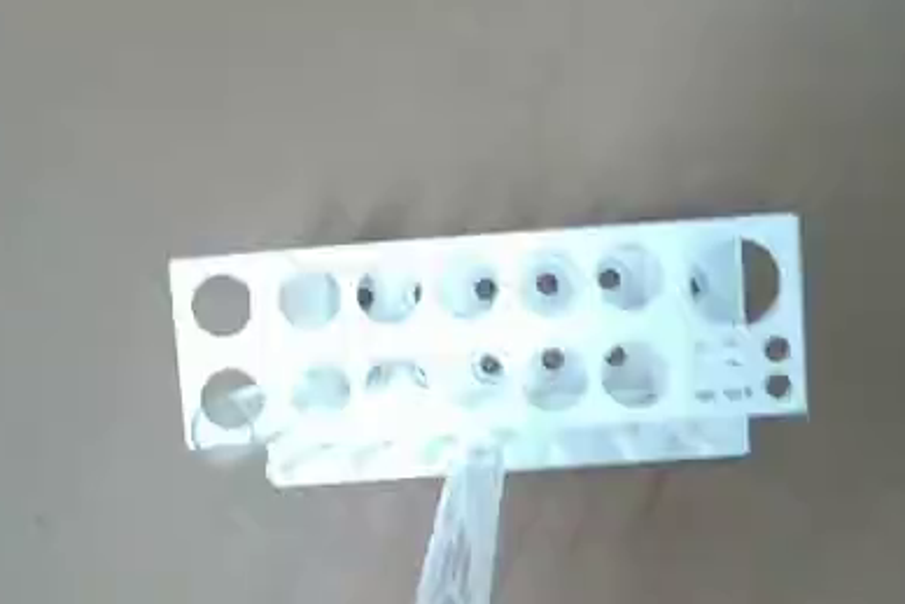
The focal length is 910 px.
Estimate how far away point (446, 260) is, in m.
0.310
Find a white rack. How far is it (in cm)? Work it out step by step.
Pixel: (490, 339)
Opposite edges: (178, 376), (804, 331)
Span in the image = √((804 − 178)² + (376 − 331)²) = 628 px
Physical span ≈ 21.7 cm
Distance = focal length × physical span ÷ span in the image = 910 × 21.7 ÷ 628 = 31.4 cm
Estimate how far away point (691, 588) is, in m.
0.418
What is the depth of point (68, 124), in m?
0.410
